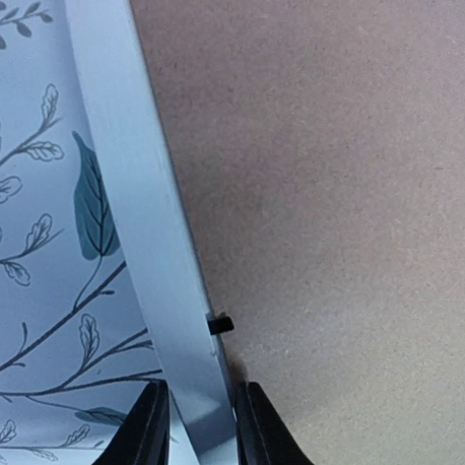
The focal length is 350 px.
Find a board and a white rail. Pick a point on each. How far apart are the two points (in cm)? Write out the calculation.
Board: at (357, 186), depth ≈ 9.6 cm
White rail: at (135, 186), depth ≈ 8.0 cm
Gap across the image ≈ 6.2 cm
Depth gap = 9.6 − 8.0 = 1.6 cm
Distance = √(gap across the image² + depth gap²) = √(6.2² + 1.6²) = 6.4 cm
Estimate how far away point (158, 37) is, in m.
0.084
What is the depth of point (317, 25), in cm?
9.0
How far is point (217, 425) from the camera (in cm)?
8.9
